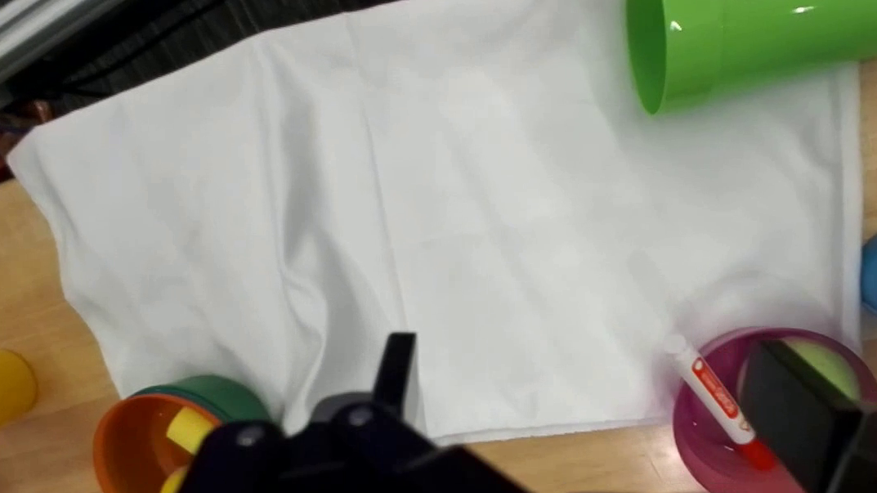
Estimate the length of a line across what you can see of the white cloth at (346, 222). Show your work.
Real size ≈ 56.2 cm
Edge pixels: (48, 222), (861, 222)
Size in pixels = 861 - 48 = 813 px
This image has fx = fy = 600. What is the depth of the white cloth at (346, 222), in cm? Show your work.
Distance from the camera = focal length · real size / size in pixels = 600 · 56.2 / 813 = 41.5 cm
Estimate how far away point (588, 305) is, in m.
0.413
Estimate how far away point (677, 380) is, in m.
0.413
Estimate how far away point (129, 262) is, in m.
0.450
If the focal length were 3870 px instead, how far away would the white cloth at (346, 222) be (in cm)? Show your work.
Distance from the camera = focal length · real size / size in pixels = 3870 · 56.2 / 813 = 267.5 cm
